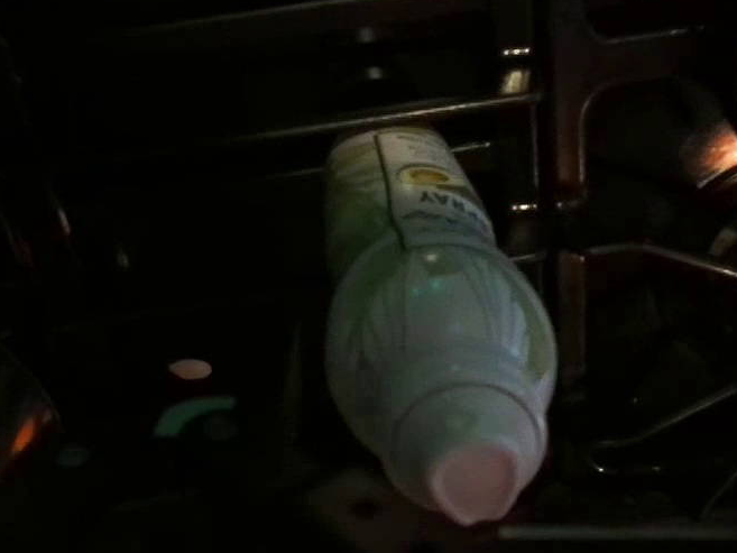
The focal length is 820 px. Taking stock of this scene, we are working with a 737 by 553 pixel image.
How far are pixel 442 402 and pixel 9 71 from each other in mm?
244

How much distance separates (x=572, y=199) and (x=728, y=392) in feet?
0.397

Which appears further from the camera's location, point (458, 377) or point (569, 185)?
point (569, 185)

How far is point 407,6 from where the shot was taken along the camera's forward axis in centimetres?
30.4

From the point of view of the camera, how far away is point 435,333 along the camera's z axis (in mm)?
161

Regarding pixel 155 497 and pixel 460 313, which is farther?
pixel 460 313

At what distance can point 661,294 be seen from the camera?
1.226 feet

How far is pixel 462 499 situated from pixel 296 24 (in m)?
0.216

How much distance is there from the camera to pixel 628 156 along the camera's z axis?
13.75 inches

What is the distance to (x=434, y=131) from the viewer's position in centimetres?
32.2

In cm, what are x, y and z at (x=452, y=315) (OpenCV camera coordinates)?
(1.7, 0.8, 16.3)

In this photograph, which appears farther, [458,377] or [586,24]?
[586,24]

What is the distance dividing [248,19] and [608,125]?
0.151 meters

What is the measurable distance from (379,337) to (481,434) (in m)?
0.035

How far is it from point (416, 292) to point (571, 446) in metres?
0.241

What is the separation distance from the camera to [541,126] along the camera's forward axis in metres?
0.321

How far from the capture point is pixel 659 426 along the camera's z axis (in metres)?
0.375

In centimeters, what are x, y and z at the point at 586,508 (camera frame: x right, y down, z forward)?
(10.5, 11.2, 39.8)

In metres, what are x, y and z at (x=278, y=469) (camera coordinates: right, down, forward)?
(-0.011, 0.025, 0.105)

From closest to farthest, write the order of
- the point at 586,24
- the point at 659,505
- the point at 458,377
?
the point at 458,377
the point at 586,24
the point at 659,505

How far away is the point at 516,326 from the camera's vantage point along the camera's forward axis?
0.166 meters

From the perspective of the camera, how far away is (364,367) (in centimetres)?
16.8

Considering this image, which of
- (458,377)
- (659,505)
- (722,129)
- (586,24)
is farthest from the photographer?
(659,505)
